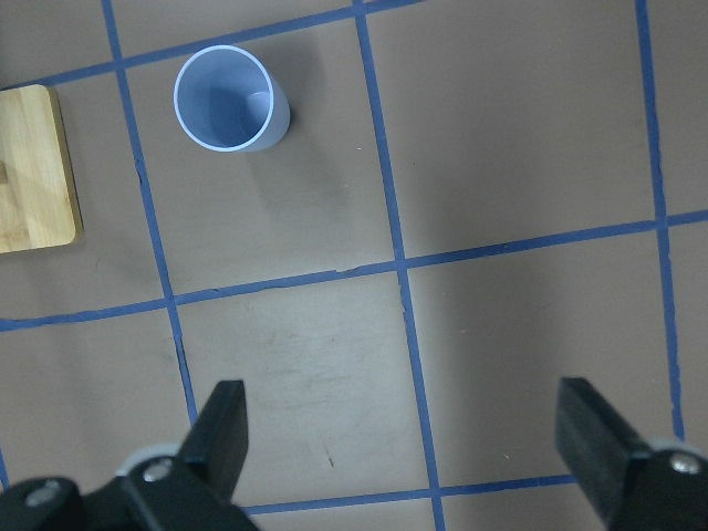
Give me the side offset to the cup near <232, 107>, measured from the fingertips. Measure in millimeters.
Maybe 141 mm left.
